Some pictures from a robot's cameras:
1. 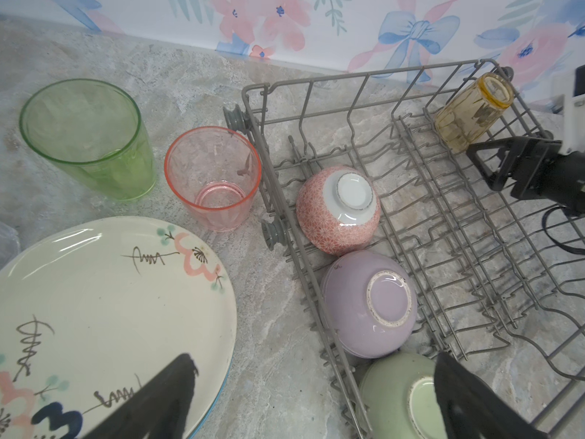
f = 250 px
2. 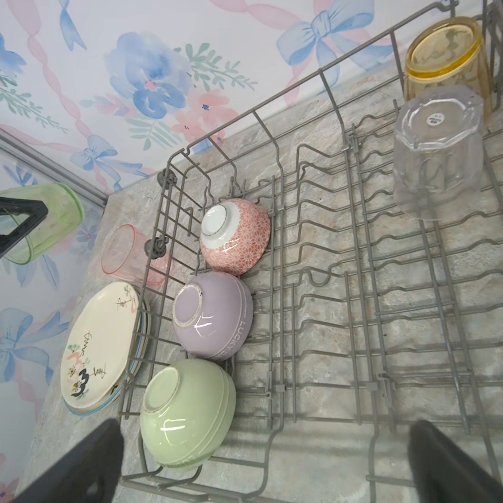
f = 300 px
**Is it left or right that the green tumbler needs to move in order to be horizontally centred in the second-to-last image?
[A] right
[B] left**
A

